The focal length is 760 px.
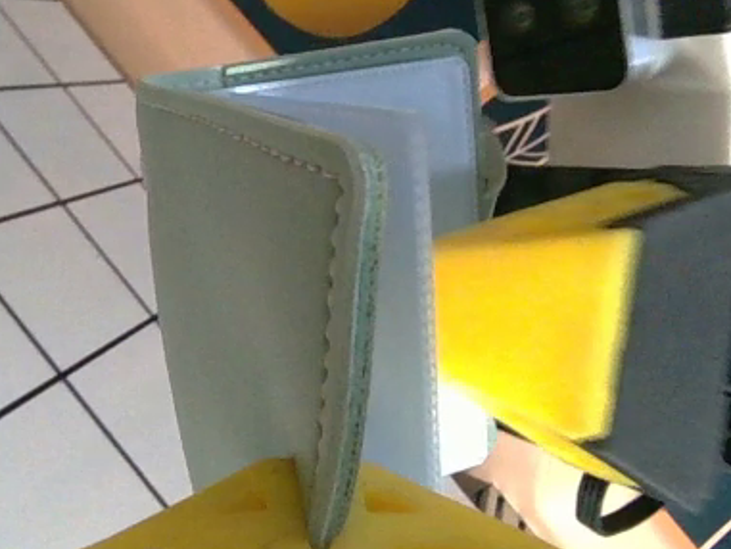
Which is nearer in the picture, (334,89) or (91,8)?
(334,89)

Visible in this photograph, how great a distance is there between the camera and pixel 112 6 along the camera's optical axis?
2.336 feet

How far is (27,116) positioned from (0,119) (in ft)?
0.09

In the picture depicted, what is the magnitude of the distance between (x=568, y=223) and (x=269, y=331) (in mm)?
59

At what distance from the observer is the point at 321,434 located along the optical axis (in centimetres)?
8.1

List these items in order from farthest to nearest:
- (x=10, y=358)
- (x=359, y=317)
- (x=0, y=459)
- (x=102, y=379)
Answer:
(x=102, y=379)
(x=10, y=358)
(x=0, y=459)
(x=359, y=317)

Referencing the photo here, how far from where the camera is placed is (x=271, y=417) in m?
0.10

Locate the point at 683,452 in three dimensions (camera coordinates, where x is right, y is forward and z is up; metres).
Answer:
(0.056, 0.141, -0.031)

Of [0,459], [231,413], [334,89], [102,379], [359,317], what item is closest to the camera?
[359,317]

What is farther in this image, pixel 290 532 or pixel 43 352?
pixel 43 352

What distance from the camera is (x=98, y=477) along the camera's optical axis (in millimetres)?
383

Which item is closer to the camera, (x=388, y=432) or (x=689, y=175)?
(x=388, y=432)

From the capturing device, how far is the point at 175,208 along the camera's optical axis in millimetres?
120

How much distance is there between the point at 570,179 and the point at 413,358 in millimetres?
84

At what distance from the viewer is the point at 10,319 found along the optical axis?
0.40 metres

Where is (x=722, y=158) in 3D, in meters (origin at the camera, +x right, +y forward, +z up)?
(0.081, 0.179, 0.027)

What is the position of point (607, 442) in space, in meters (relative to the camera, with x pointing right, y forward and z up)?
(0.038, 0.127, -0.027)

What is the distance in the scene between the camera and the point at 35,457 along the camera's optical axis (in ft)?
1.18

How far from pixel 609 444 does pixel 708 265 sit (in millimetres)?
37

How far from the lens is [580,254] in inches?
4.73

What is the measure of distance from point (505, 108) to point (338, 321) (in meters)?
0.61

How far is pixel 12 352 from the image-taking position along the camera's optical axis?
0.39 metres
